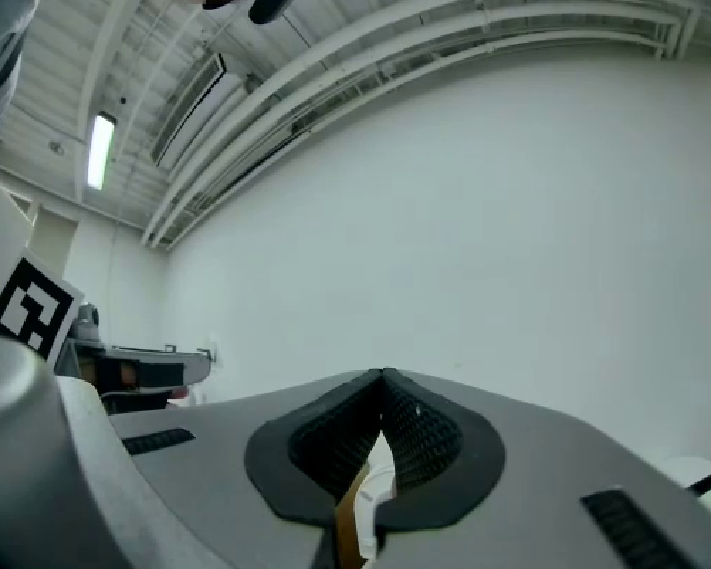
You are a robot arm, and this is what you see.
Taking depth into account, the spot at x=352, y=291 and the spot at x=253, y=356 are 75.7 cm apart.
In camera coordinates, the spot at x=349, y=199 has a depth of 102.5 cm.
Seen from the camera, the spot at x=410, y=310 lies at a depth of 76.5 cm.
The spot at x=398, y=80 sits 87.3 cm from the camera.
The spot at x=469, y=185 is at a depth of 72.5 cm.
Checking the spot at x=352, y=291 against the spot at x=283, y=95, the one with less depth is the spot at x=352, y=291.
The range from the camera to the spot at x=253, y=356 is 118.6 cm.
